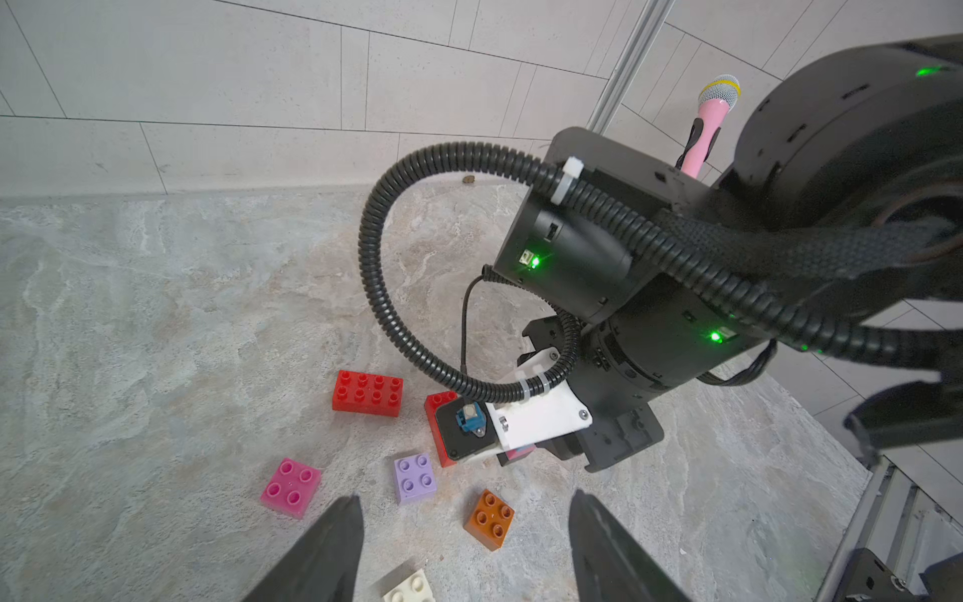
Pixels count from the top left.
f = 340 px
Grasp planning: width of the orange-brown brick seen at column 489, row 521?
approximately 3.3 centimetres
width of the lilac brick seen at column 416, row 485?
approximately 3.1 centimetres
Please determine how far apart the lilac brick seen at column 416, row 485 and the orange-brown brick seen at column 489, row 521 are.
approximately 6.7 centimetres
